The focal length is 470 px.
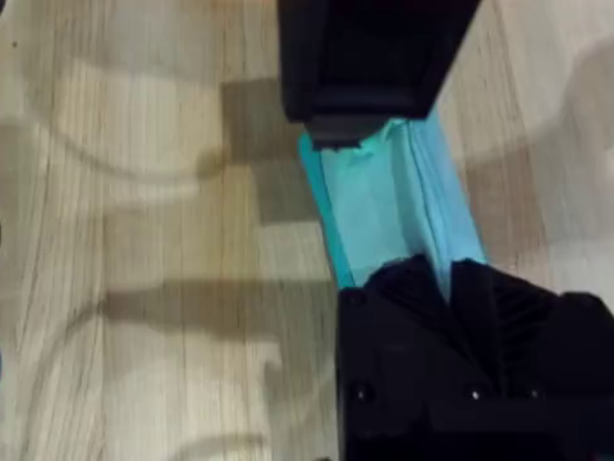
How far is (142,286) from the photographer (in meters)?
0.28

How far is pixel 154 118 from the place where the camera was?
302mm

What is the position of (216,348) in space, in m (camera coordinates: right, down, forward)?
(-0.052, 0.068, 0.271)

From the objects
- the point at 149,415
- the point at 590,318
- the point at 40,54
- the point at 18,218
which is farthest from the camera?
the point at 40,54

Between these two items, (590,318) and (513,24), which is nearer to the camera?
(590,318)

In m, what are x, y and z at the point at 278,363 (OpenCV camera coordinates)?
(-0.016, 0.077, 0.271)

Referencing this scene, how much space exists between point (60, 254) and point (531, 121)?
1.020 feet

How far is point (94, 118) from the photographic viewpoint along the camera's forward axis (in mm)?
301

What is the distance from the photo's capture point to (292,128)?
303 mm

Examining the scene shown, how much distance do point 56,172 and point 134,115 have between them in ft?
0.19

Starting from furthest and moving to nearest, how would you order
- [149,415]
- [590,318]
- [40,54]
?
[40,54], [149,415], [590,318]

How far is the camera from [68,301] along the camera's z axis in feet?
0.90

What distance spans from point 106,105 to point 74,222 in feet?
0.25

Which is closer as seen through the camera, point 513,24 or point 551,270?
point 551,270

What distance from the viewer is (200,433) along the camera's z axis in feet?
0.86

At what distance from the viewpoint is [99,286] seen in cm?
27.8

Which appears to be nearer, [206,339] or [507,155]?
[206,339]

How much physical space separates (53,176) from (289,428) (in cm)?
20.7

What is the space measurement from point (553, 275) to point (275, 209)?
179 millimetres

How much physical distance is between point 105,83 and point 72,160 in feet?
0.18

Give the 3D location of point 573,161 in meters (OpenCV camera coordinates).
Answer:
(0.178, -0.046, 0.304)

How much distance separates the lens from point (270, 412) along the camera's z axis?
0.26 m

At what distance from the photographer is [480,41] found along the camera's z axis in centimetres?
32.2
